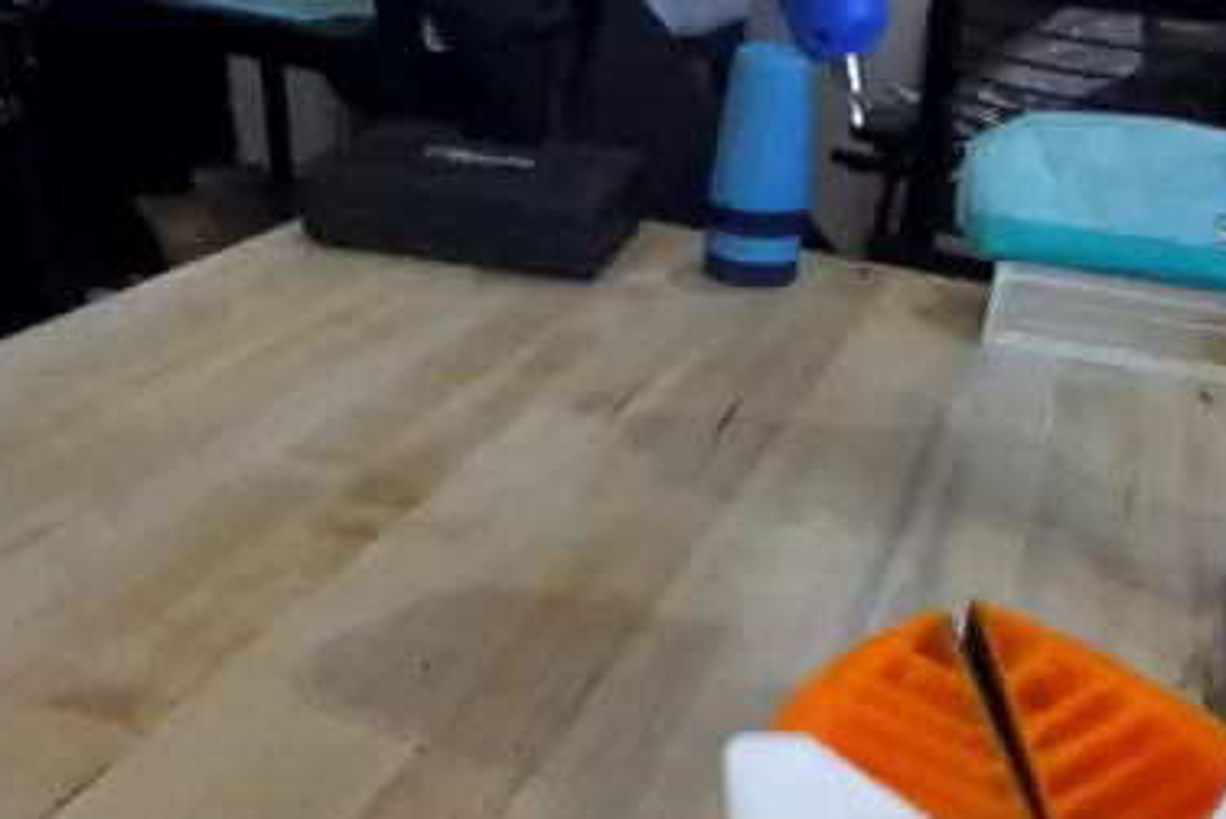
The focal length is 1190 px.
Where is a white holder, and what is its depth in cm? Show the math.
Pixel: (1142, 327)
Endpoints: (1126, 367), (1138, 283)
Size in pixels = √((1138 - 1126)² + (367 - 283)²) = 85 px
Real size ≈ 5.6 cm
Distance = focal length · real size / size in pixels = 1190 · 5.6 / 85 = 78.4 cm
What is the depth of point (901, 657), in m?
0.159
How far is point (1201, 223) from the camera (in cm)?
76.8
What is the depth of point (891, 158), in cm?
194.9
